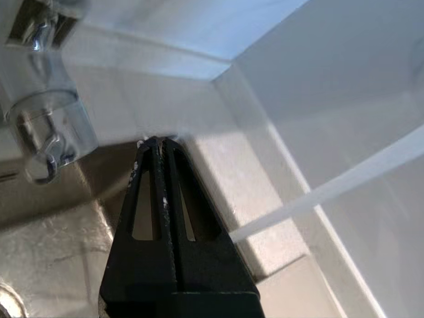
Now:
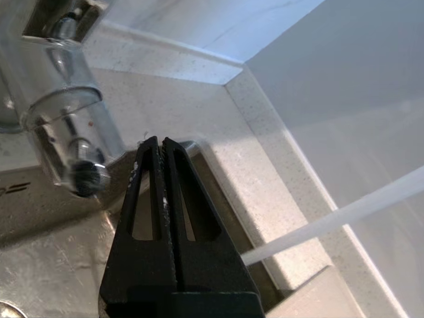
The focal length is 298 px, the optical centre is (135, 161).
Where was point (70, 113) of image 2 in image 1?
[48, 112]
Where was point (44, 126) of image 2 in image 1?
[24, 123]
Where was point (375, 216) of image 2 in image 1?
[349, 208]
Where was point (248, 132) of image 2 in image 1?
[234, 127]
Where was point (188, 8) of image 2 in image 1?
[171, 9]
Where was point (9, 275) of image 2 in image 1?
[1, 258]
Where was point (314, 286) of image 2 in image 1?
[290, 273]
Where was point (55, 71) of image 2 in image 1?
[35, 74]
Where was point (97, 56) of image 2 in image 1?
[82, 54]
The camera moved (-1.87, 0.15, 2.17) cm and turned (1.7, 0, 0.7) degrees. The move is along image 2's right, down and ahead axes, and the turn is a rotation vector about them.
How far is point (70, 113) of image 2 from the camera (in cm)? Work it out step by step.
Match in image 1: (48, 112)
Lens distortion: small
Corrected for the turn = (48, 112) rotated by (-1.7, 0, -0.7) degrees = (48, 122)
Disparity in x = 48 - 70 = -22 px
Pixels from centre = 48 - 135 = -87 px
Depth = (focal length * move right - pixels from centre * move ahead) / disparity = (298 * (-1.87) - (-87) * 2.17) / (-22) = (-557.26 - (-188.79)) / (-22) = -368.47 / (-22) = 16.7 cm
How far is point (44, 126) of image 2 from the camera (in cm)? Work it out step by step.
Match in image 1: (24, 123)
Lens distortion: small
Corrected for the turn = (24, 123) rotated by (-1.7, 0, -0.7) degrees = (24, 133)
Disparity in x = 24 - 44 = -20 px
Pixels from centre = 24 - 135 = -111 px
Depth = (focal length * move right - pixels from centre * move ahead) / disparity = (298 * (-1.87) - (-111) * 2.17) / (-20) = (-557.26 - (-240.87)) / (-20) = -316.39 / (-20) = 15.8 cm
